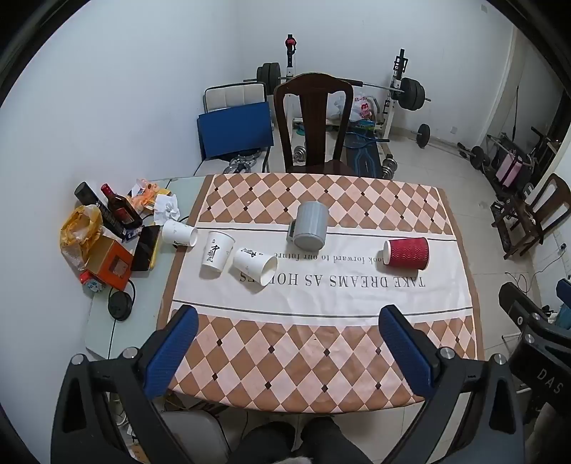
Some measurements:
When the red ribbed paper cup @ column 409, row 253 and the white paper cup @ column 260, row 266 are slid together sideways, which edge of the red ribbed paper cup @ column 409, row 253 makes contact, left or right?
Left
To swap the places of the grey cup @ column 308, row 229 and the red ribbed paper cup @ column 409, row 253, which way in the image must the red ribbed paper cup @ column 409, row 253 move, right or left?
Left
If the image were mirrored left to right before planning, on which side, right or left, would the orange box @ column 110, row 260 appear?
Right
